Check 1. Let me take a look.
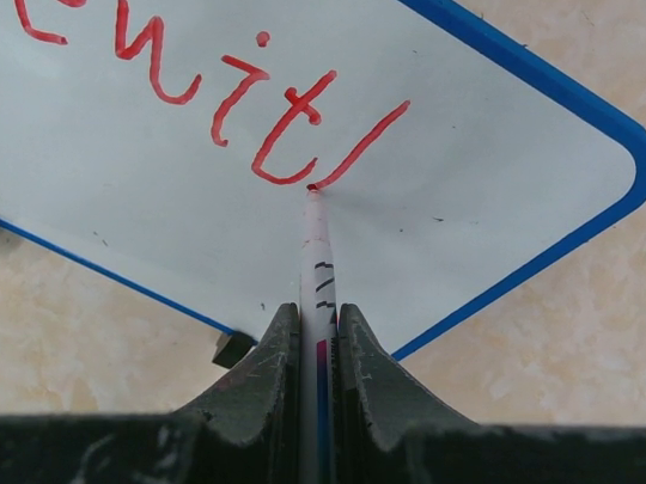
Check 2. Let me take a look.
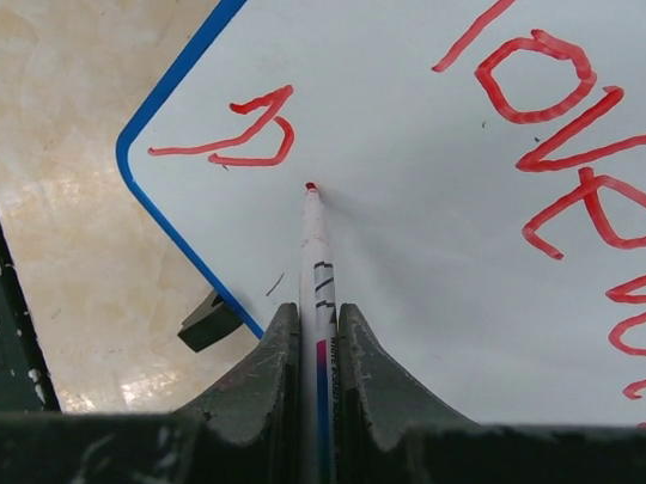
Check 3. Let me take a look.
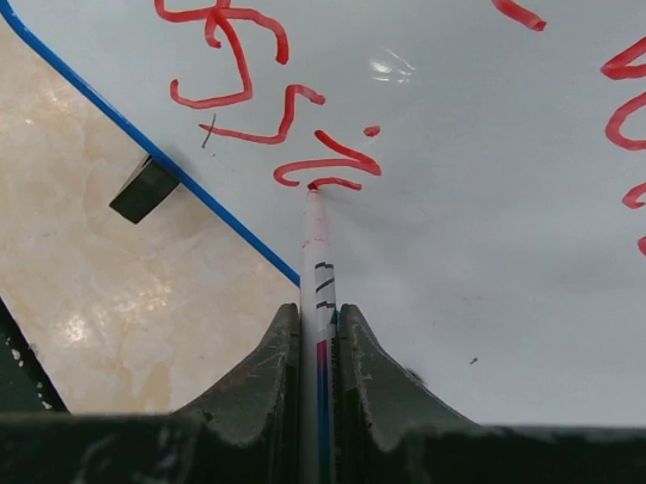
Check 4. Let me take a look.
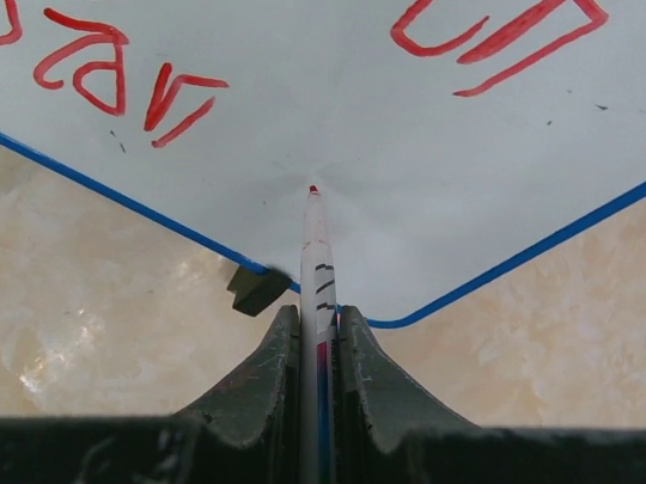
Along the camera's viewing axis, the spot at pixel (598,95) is 5.8 inches out.
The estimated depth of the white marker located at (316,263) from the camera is 5.8 inches.
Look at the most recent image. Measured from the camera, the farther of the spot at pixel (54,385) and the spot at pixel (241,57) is the spot at pixel (54,385).
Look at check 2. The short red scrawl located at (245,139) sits 7.3 inches from the camera.
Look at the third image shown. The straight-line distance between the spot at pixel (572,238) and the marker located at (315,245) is 3.1 inches.
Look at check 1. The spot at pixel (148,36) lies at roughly 6.3 inches from the camera.
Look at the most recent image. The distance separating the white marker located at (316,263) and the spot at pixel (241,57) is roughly 2.6 inches.
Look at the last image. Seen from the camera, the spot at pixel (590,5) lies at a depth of 5.0 inches.
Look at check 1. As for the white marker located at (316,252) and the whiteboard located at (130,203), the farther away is the whiteboard.
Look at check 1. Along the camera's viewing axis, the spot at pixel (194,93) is 6.7 inches out.
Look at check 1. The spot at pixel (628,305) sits 13.9 inches from the camera.
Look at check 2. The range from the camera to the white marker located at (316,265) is 5.8 inches.
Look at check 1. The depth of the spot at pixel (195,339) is 12.3 inches.
